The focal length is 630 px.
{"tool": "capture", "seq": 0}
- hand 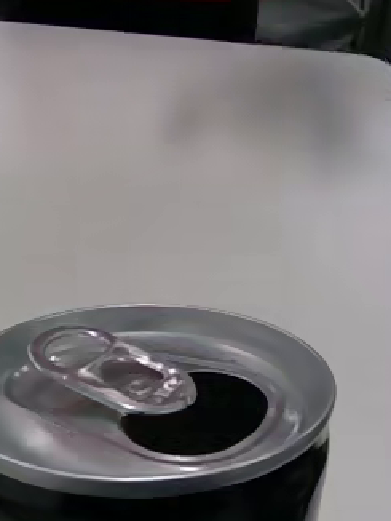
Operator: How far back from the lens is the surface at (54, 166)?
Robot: Around 0.515 metres.
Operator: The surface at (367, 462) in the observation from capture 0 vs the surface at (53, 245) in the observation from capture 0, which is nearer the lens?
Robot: The surface at (367, 462) in the observation from capture 0.
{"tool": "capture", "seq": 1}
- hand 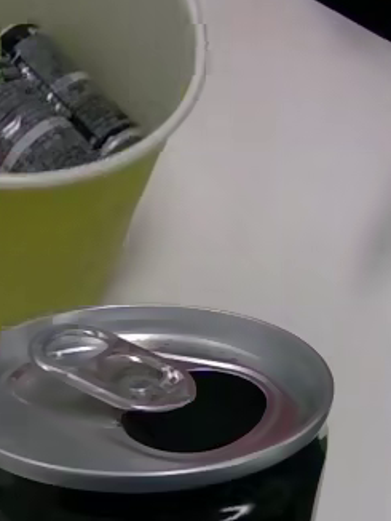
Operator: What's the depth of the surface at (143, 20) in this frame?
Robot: Around 0.378 metres.
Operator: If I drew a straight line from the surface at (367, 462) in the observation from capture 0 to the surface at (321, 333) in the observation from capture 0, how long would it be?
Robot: Around 0.095 metres.
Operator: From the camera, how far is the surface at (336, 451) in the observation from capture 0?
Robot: Around 0.299 metres.
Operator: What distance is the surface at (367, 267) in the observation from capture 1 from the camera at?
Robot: Around 0.594 metres.
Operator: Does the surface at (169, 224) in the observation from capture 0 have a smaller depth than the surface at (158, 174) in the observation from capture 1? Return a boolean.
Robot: True
